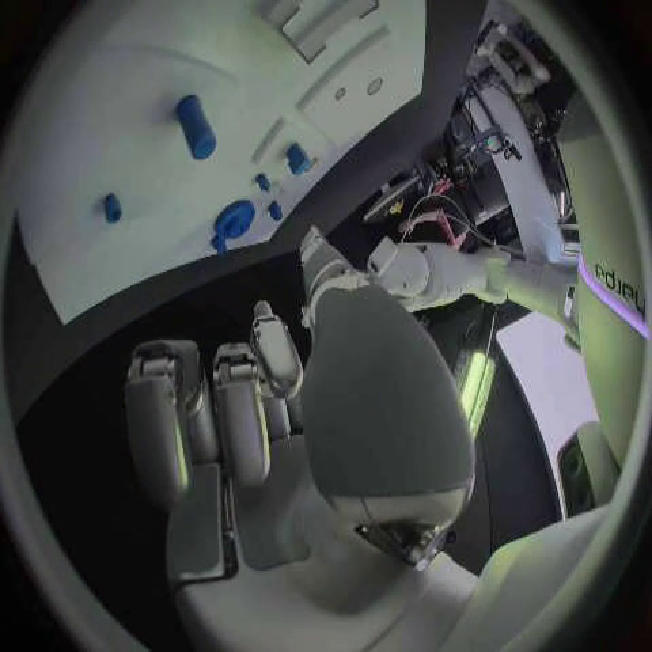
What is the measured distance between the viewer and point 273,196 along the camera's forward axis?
9.97 inches

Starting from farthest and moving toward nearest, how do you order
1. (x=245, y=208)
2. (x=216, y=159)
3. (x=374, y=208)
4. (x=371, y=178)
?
(x=374, y=208), (x=371, y=178), (x=245, y=208), (x=216, y=159)

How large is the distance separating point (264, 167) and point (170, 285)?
21.5cm

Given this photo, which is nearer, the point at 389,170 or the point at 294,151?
the point at 294,151

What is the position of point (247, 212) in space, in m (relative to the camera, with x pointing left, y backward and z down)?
(0.100, -0.225, -0.125)

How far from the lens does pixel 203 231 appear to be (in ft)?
0.661

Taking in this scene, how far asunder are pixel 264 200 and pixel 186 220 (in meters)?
0.121

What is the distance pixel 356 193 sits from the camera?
470mm

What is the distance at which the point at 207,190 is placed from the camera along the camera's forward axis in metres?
0.149

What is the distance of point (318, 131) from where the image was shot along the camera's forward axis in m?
0.169

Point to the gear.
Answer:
(232, 219)

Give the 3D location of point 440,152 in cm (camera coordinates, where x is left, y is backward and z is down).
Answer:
(-41.5, -44.1, -47.7)

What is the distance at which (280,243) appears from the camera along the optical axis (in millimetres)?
475

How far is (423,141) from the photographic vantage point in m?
0.342

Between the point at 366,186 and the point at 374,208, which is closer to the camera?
the point at 366,186

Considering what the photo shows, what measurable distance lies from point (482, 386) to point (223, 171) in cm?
65.8

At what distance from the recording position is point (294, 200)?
0.310 metres

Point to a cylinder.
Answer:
(194,125)

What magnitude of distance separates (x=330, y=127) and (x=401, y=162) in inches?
14.57
